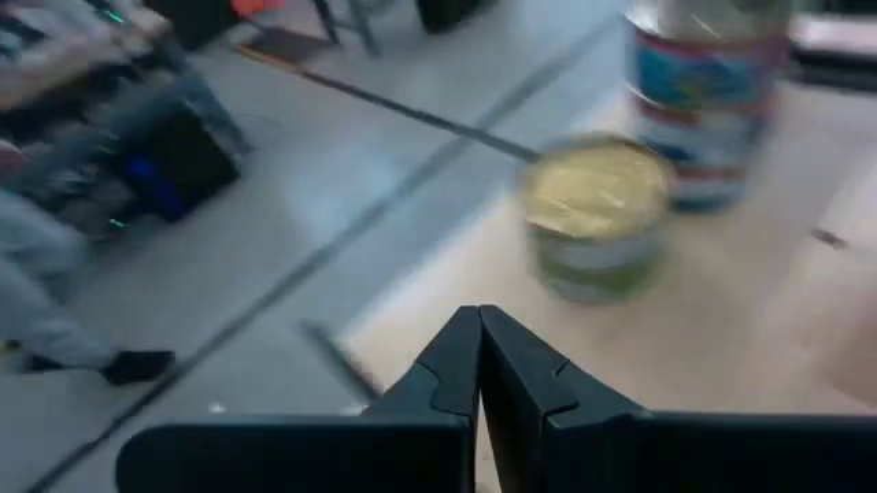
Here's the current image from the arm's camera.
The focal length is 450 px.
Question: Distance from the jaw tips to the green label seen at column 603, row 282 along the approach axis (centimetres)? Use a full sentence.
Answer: Depth-wise, along the approach, the green label seen at column 603, row 282 lies in front of the fingers by 25.0 centimetres.

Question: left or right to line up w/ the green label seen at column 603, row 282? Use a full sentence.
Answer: Aligning the TCP with the green label seen at column 603, row 282 requires a shift to the right.

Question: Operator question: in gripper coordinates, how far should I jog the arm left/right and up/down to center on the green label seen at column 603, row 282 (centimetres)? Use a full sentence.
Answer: The sideways and vertical offset from the gripper's axis to the green label seen at column 603, row 282 is 12.8 centimetres right and 10.0 centimetres down.

